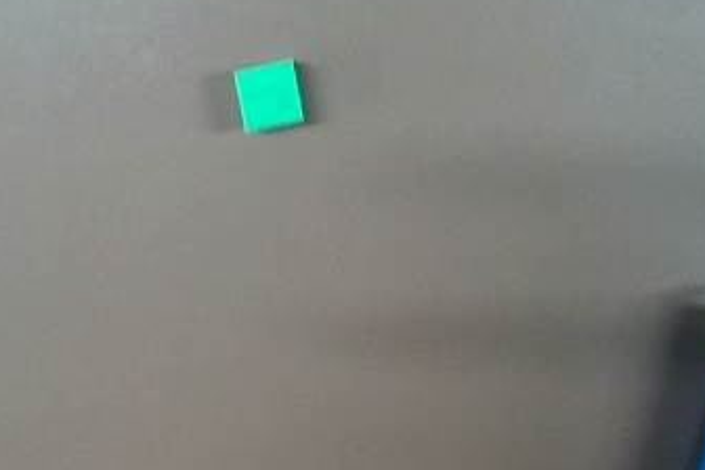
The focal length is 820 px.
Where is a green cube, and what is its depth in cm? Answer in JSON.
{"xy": [267, 89], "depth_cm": 47.0}
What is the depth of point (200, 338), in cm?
54.7
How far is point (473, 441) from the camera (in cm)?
56.8
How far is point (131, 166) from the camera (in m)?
0.510
